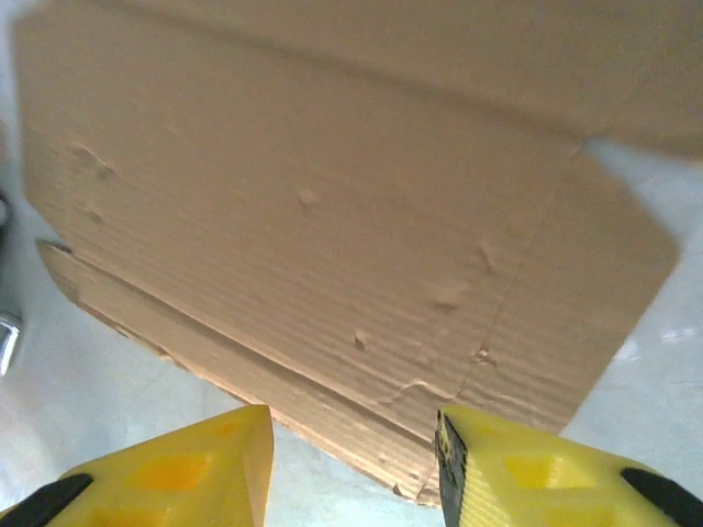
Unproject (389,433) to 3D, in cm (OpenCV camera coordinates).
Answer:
(2.4, 9.4, 24.0)

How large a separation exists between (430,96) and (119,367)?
302mm

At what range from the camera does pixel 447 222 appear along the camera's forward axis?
0.185 metres

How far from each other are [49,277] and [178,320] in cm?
12.9

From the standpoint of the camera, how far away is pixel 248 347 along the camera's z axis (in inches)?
10.38

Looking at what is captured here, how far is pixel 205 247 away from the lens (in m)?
0.250

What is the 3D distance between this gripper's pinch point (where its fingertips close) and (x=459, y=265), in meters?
0.114

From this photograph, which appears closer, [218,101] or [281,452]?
[218,101]

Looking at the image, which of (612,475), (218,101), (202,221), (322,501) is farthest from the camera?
(322,501)

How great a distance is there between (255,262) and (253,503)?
0.555 ft

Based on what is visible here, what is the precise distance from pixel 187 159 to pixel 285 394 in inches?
5.84

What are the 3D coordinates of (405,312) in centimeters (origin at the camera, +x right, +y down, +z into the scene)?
(2.9, 2.3, 20.9)

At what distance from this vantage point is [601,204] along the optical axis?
0.159m

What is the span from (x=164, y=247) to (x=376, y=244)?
0.460 feet

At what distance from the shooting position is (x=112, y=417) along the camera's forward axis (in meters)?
0.363

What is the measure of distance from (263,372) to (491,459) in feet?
0.703

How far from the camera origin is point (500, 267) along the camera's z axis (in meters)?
0.182

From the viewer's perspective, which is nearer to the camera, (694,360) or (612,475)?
(612,475)

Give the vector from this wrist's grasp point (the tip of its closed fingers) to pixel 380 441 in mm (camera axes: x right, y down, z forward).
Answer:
(18, 66, 152)

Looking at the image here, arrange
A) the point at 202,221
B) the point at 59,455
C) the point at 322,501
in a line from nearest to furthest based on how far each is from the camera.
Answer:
the point at 202,221 < the point at 322,501 < the point at 59,455

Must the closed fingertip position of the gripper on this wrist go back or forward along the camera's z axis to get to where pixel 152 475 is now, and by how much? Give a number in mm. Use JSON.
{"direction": "back", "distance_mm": 23}

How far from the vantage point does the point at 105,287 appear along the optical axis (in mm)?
304

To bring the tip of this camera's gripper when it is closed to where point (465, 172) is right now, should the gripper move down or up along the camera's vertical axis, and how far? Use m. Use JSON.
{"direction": "up", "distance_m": 0.073}

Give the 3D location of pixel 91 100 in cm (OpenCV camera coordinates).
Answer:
(-14.8, -9.6, 24.8)

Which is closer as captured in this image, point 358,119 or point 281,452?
point 358,119

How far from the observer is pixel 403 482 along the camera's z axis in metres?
0.249

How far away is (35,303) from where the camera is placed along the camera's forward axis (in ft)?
1.155
